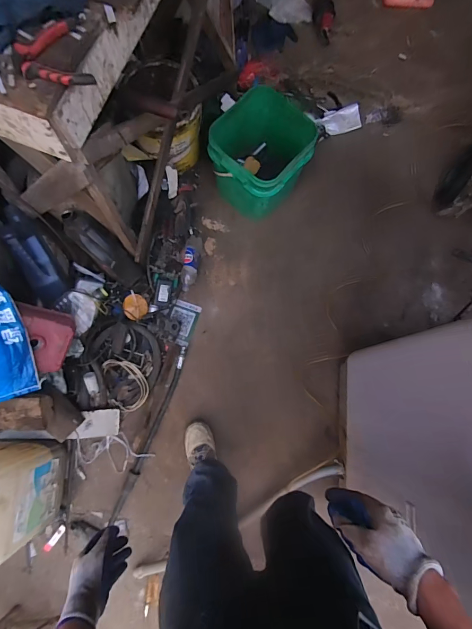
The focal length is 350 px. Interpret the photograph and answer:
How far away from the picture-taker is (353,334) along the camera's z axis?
52.60 inches

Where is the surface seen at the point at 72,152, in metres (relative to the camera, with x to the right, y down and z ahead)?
(-0.334, -0.332, 0.708)

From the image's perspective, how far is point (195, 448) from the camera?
1.196 m

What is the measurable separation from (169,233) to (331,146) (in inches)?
31.73

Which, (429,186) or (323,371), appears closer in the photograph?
(323,371)

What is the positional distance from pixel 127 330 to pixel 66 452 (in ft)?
1.534

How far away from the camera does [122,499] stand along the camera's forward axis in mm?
1220

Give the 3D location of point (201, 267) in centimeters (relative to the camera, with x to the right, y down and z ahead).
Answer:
(-13.7, -19.0, 138.3)

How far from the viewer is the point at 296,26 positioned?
1.611 metres

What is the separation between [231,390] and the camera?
4.332 ft

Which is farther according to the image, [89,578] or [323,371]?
[323,371]

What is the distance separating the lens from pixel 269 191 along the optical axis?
119.7cm

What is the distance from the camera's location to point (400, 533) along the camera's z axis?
42.6cm

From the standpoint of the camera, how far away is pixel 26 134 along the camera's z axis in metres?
0.684

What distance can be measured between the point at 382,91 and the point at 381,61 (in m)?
0.146

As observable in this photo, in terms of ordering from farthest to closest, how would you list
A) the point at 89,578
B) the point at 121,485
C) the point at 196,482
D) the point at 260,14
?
the point at 260,14 > the point at 121,485 > the point at 196,482 > the point at 89,578

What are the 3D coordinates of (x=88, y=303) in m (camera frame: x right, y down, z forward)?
(-0.532, -0.039, 1.246)

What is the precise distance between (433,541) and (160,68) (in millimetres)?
1569

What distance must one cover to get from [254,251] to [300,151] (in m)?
0.397

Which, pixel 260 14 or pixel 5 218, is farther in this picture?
pixel 260 14

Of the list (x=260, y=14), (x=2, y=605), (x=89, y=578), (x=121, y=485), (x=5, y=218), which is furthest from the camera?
(x=260, y=14)

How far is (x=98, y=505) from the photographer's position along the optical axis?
1.247m

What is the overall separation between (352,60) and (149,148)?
104.8 cm
